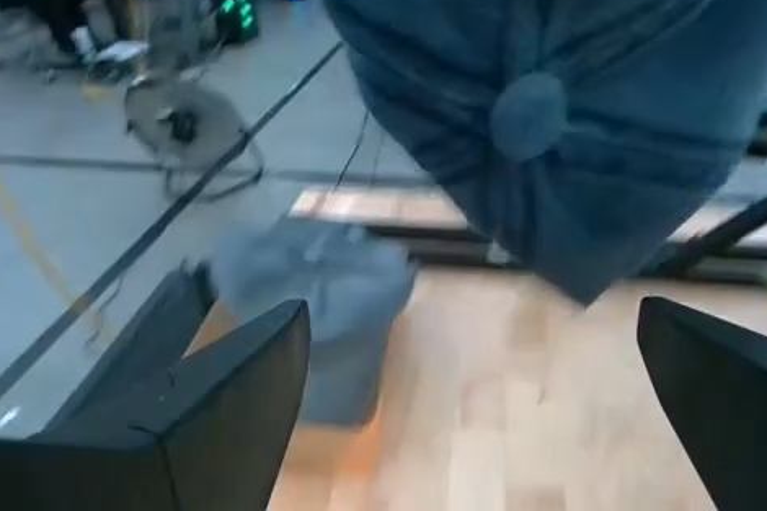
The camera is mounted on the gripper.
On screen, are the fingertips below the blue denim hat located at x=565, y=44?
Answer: yes
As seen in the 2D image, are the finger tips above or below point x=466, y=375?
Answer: above
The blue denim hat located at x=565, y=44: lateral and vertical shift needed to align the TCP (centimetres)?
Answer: right: 1.9, up: 5.3
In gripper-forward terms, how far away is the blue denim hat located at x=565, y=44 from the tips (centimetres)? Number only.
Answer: 1.3
